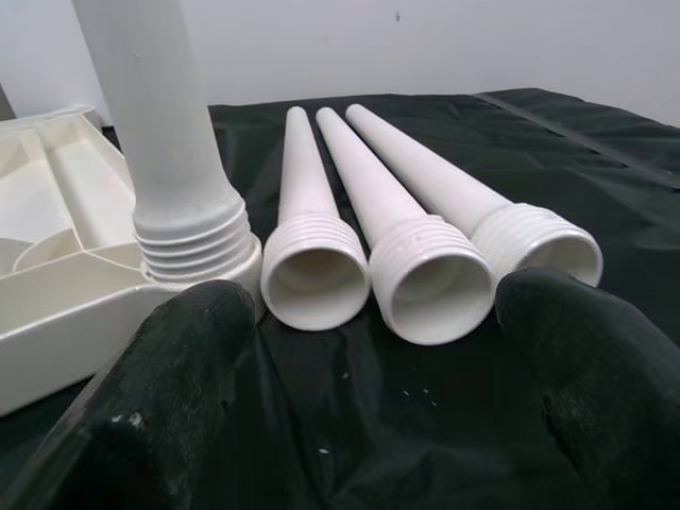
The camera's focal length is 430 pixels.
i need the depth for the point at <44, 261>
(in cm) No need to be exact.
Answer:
22 cm from the camera.
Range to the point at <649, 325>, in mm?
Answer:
Close to 67 mm.
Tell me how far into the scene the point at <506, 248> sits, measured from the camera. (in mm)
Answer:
Roughly 185 mm.
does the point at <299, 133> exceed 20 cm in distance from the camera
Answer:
Yes
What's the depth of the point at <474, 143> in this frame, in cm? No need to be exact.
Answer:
I'd estimate 46 cm.
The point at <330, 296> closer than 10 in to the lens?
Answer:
Yes
